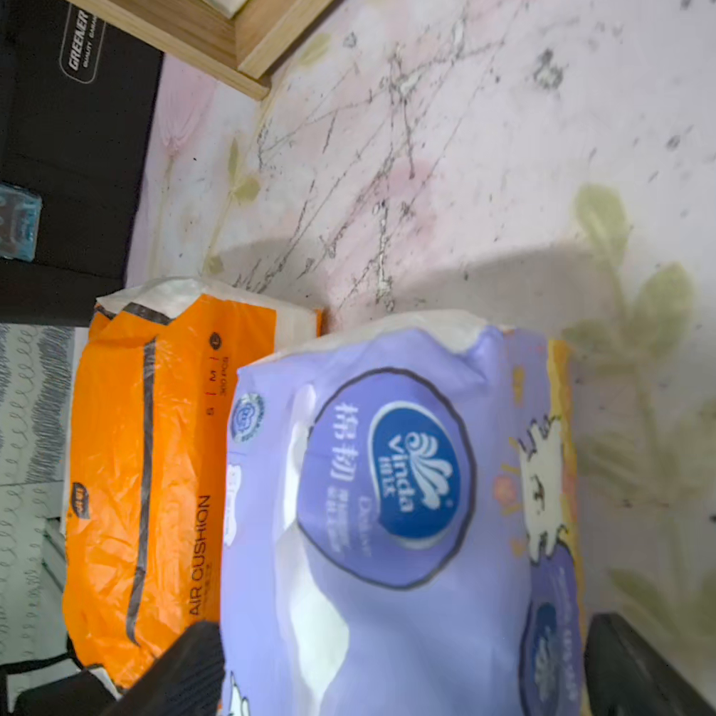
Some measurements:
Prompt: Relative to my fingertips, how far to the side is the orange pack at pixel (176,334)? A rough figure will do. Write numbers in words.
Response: Left: eight centimetres.

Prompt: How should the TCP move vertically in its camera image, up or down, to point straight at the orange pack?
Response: Up.

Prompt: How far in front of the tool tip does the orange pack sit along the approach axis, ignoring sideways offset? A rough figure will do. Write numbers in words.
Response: Ten centimetres.

